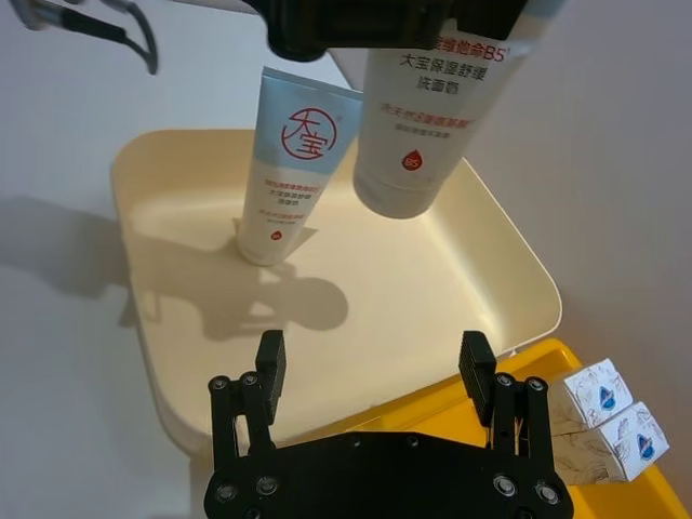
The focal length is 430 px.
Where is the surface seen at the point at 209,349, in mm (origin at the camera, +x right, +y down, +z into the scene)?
(-106, 69, 323)

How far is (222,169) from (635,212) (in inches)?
13.68

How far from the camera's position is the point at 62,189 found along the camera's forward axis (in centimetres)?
36.0

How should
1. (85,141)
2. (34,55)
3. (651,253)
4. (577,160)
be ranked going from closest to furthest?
(651,253) → (577,160) → (85,141) → (34,55)

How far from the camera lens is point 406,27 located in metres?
0.122

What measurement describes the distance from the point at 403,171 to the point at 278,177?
5.30 inches

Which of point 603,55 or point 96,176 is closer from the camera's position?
point 603,55

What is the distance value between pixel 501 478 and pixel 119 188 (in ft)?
1.049

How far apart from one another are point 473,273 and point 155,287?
319 millimetres

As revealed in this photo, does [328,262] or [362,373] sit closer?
[362,373]

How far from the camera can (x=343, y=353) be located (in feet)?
1.197

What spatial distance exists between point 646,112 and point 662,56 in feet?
0.126

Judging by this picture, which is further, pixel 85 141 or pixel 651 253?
pixel 85 141

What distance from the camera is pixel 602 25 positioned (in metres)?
0.334

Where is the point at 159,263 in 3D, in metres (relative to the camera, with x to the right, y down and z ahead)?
(-0.156, 0.003, 0.351)

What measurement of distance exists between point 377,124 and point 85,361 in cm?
25.8

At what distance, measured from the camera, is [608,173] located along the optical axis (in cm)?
34.6

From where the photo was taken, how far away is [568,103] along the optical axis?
0.366 m

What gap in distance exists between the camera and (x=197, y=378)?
30.8cm

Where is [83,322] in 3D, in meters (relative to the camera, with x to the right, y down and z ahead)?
(-0.193, 0.046, 0.307)

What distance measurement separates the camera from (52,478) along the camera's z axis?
25.3 centimetres

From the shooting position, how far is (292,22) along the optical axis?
11.5 centimetres

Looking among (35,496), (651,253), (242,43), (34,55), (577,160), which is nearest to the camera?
(35,496)
